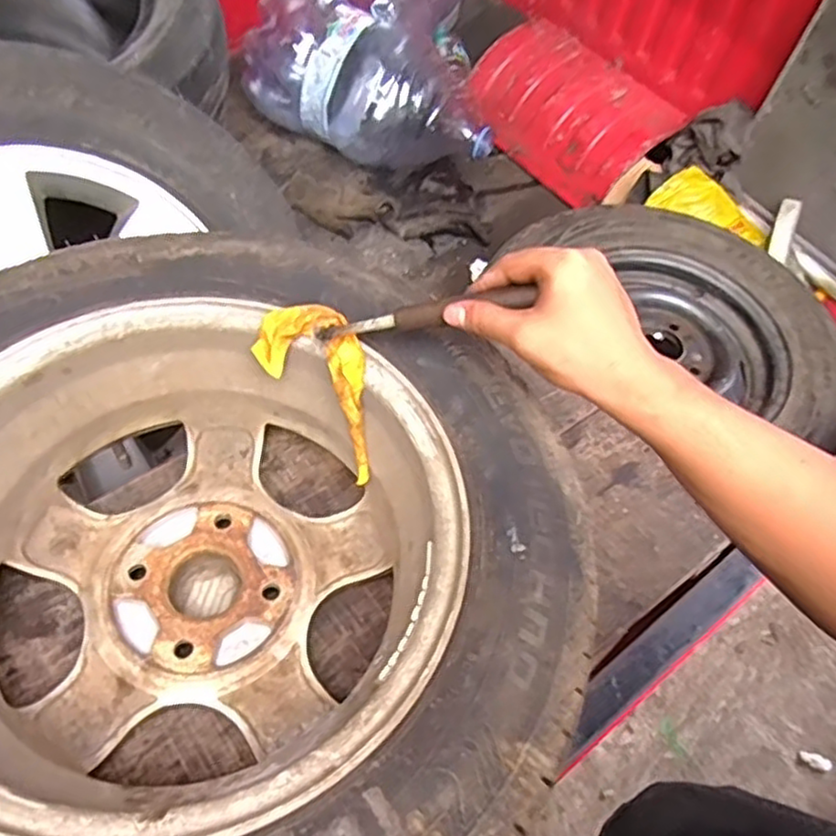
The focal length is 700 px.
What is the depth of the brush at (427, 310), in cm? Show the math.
Edges: (317, 337), (538, 293)
Actual size across the view ≈ 15.3 cm
Size in the image = √((538 − 317)² + (337 − 293)²) = 225 px
Distance = focal length × actual size ÷ size in the image = 700 × 15.3 ÷ 225 = 47.6 cm
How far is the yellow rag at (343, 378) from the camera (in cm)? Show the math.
Edges: (255, 340), (369, 479)
Actual size across the view ≈ 13.8 cm
Size in the image = √((369 − 255)² + (479 − 340)²) = 180 px
Distance = focal length × actual size ÷ size in the image = 700 × 13.8 ÷ 180 = 53.7 cm
